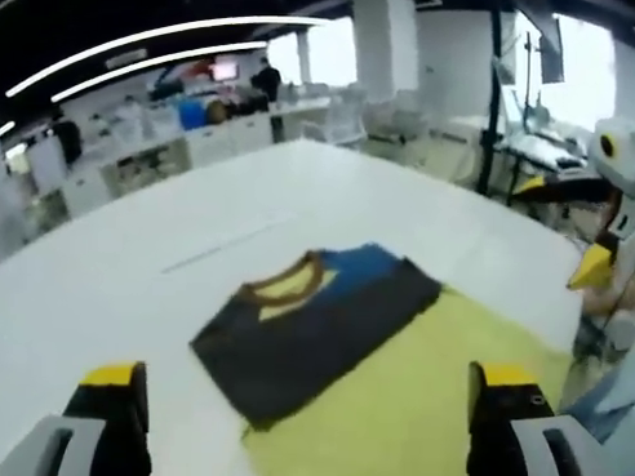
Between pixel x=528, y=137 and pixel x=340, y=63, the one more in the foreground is pixel x=528, y=137.
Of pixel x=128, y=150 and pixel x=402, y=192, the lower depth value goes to pixel x=402, y=192.
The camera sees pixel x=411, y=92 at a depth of 314 centimetres.
